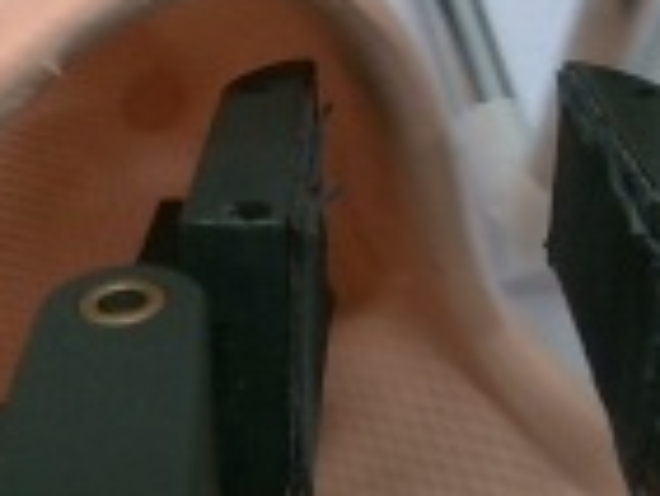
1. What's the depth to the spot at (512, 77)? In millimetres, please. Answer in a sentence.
In camera coordinates, the spot at (512, 77) has a depth of 174 millimetres.
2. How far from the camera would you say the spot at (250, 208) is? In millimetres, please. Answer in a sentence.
Looking through the camera, the spot at (250, 208) is about 82 millimetres away.
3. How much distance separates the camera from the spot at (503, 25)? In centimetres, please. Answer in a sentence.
From where the picture was taken, the spot at (503, 25) is about 17.9 centimetres away.
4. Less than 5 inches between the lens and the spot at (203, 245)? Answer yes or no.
Yes
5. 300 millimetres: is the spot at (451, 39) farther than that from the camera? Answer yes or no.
No
